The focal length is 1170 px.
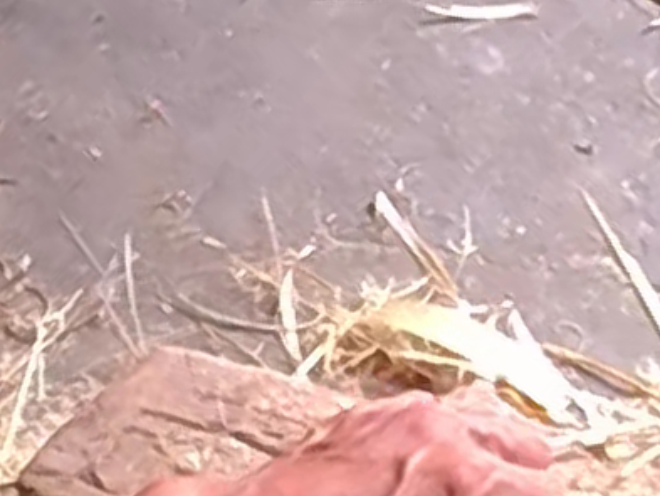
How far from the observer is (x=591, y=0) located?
97.7cm

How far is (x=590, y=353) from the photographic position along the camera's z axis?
774 mm

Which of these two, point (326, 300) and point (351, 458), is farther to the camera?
point (326, 300)

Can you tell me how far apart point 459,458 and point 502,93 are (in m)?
0.58

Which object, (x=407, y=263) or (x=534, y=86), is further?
(x=534, y=86)

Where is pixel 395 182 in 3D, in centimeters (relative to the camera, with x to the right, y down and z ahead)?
(4.9, -4.9, 87.2)

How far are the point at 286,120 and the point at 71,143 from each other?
0.17 metres

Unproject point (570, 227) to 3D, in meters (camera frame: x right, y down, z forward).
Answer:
(0.173, -0.015, 0.841)

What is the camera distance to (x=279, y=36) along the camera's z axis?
38.56 inches

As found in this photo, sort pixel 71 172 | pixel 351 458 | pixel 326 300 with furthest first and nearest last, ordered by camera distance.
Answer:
pixel 71 172 > pixel 326 300 > pixel 351 458

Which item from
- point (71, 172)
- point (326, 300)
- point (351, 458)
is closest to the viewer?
point (351, 458)

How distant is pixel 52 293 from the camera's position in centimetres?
83.1

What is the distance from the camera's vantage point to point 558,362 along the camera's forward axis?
770mm

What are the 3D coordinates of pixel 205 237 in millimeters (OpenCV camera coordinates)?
(-91, -7, 854)

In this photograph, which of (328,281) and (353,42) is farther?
(353,42)

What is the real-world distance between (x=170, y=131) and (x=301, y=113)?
10.4cm

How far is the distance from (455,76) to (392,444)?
584 millimetres

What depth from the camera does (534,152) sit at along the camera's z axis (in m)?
0.88

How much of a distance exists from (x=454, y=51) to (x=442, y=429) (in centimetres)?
60.0

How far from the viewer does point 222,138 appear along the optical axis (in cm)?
91.0

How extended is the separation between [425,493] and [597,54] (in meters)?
0.63

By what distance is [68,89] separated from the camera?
0.95 meters

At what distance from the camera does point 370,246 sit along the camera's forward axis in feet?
2.75
